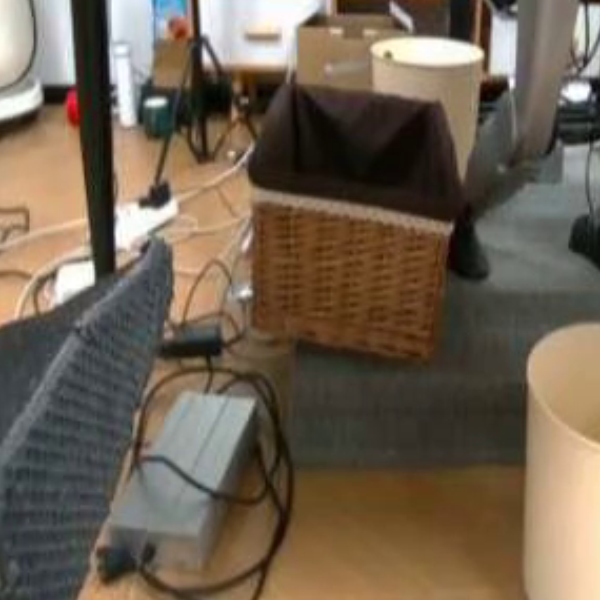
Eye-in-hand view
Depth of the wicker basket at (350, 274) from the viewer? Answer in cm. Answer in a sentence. From the viewpoint of this photo, the wicker basket at (350, 274) is 105.3 centimetres away.
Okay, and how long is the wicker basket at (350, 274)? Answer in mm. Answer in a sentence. In real life, the wicker basket at (350, 274) is about 297 millimetres long.
